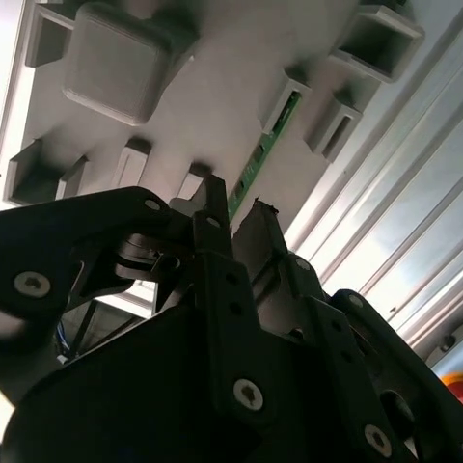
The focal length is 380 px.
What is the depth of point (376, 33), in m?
0.22
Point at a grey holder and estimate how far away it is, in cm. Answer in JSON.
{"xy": [33, 182], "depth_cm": 27.2}
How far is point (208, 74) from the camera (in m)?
0.24
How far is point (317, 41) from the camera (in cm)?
23.1
